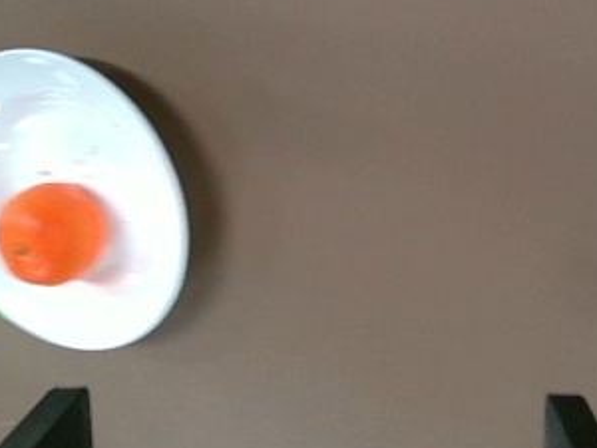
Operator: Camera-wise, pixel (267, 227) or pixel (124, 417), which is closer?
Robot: Pixel (267, 227).
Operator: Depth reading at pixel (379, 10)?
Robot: 44.1 cm.
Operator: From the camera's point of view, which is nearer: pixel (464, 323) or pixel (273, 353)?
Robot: Pixel (464, 323).
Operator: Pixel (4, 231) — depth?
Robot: 55.1 cm.
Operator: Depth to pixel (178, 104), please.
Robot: 53.0 cm.
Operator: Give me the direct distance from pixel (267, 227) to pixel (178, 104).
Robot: 10.4 cm.
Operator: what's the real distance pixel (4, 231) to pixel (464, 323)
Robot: 31.6 cm.
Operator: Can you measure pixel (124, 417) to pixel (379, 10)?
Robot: 40.0 cm.
